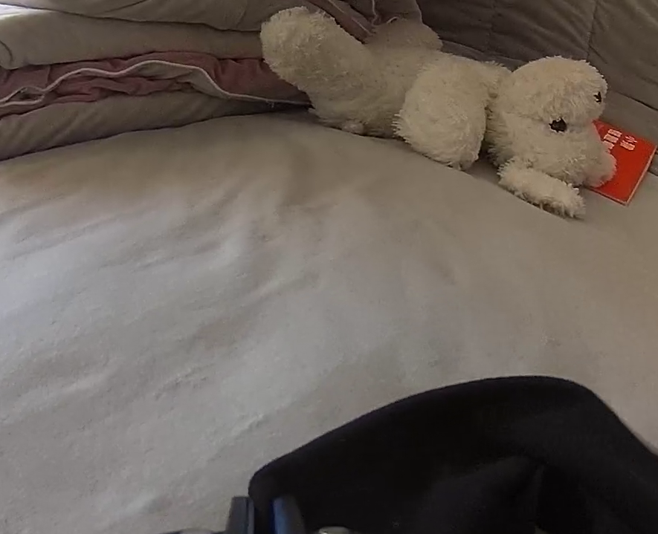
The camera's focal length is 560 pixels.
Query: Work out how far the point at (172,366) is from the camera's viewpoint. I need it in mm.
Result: 214 millimeters
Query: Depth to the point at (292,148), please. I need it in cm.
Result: 44.1 centimeters
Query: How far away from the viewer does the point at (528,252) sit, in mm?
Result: 346 millimeters
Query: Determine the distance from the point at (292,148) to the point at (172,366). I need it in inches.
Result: 10.5 inches
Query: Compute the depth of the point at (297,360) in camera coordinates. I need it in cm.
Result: 22.7 centimeters
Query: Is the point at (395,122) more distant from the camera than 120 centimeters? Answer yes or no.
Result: No
